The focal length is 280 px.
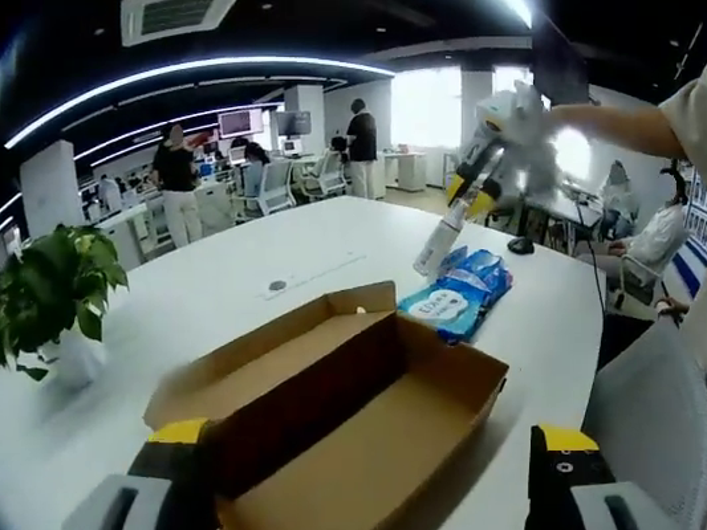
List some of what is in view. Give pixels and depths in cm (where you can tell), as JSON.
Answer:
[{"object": "brown cardboard shoe box", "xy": [361, 418], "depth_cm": 28.9}, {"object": "white table", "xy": [240, 282], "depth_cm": 61.7}, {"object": "potted plant", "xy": [48, 290]}, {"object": "grey chair", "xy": [654, 418]}, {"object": "clear plastic bottle", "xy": [438, 245]}]

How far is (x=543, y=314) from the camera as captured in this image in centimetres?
43.5

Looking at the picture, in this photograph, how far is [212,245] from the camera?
0.873 meters

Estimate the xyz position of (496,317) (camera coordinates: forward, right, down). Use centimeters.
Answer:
(44.4, 25.4, 8.9)

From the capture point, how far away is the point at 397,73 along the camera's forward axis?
4.555 meters

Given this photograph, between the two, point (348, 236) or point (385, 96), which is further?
point (385, 96)

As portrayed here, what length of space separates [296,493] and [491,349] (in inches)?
13.20

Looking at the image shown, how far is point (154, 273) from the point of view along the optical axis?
725 mm

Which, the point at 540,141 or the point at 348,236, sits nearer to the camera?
the point at 540,141

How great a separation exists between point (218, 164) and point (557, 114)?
5402mm

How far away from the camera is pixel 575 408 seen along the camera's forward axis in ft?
0.807

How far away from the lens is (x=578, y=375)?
0.293 m

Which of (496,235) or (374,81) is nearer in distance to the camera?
(496,235)

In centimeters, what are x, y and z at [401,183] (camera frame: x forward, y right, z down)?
(479.9, 82.7, -146.7)

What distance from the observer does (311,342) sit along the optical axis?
0.344 m

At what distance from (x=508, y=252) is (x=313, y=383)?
657 mm

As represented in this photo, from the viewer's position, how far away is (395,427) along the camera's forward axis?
0.897ft

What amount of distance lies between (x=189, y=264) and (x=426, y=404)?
0.767 m
